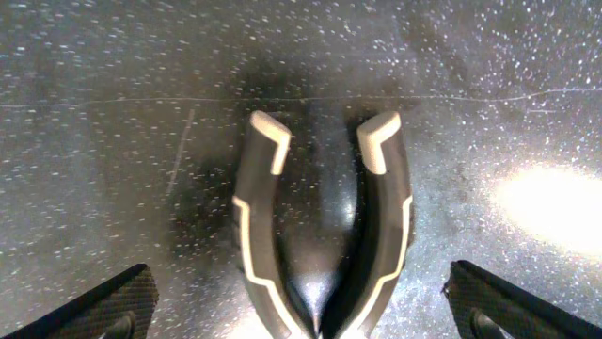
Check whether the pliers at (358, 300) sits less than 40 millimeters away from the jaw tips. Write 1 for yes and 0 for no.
1

